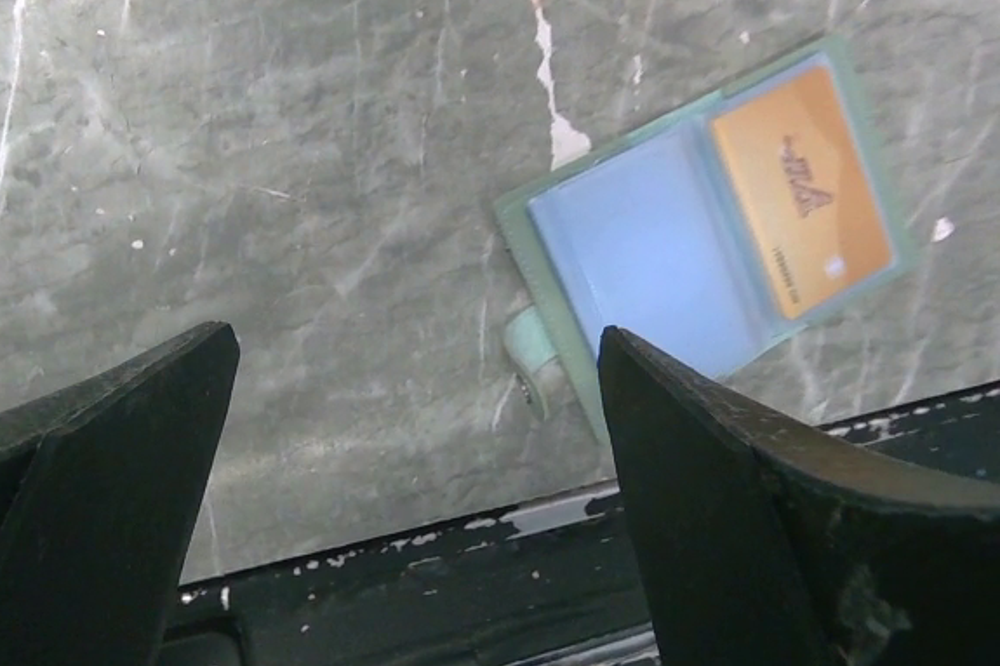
Which way, left or right, should the robot turn its wrist to bring the orange card located at <800, 188> to the middle of the picture?
right

Which half of the frame is the worse place to drop a tool that must not touch the orange card located at <800, 188>, left or right?
right

